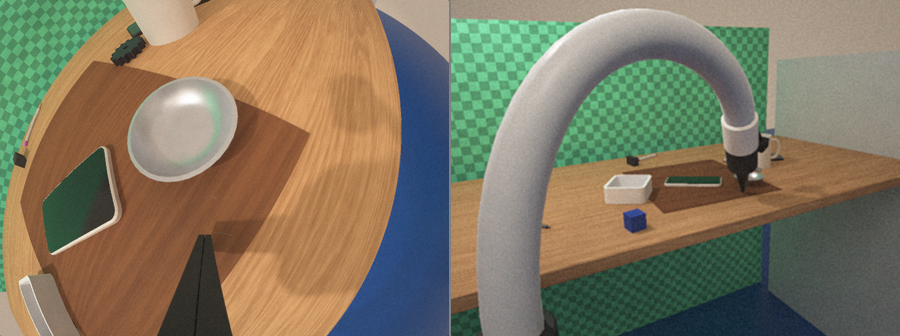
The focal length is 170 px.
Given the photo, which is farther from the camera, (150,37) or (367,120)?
(150,37)

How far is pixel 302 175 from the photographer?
109 millimetres

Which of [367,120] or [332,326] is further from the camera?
[367,120]

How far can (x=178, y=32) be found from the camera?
0.167 meters

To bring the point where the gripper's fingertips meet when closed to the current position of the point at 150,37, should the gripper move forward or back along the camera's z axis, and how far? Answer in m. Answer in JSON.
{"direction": "forward", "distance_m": 0.069}

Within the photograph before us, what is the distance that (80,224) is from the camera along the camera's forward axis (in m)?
0.117

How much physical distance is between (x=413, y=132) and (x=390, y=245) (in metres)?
0.967

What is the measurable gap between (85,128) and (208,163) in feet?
0.583

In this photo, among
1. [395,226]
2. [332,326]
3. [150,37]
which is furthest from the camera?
[395,226]

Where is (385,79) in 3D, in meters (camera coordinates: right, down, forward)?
(0.179, -0.099, 0.116)

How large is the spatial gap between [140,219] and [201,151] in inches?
2.73

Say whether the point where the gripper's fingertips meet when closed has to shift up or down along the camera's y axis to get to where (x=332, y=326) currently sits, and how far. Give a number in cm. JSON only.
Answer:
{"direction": "down", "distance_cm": 7.1}

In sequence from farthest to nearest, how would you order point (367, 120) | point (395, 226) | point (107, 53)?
1. point (395, 226)
2. point (107, 53)
3. point (367, 120)

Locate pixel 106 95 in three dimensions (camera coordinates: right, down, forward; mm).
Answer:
(-144, -88, 168)

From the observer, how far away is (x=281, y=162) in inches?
4.40

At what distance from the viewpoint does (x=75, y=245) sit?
122mm

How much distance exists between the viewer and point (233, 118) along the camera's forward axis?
4.02 inches

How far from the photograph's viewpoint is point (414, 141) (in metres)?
0.808

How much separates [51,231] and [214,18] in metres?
0.348

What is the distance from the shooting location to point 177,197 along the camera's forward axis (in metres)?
0.117

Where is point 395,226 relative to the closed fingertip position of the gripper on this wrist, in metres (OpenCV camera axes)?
(1.142, 0.340, 0.613)

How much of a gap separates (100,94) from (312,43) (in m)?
0.263

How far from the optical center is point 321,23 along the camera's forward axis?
0.497 ft

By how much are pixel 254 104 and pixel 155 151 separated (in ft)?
0.278

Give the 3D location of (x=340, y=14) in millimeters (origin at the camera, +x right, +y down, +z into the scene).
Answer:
(187, -250, 157)

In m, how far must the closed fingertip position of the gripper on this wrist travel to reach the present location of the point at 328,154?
0.103
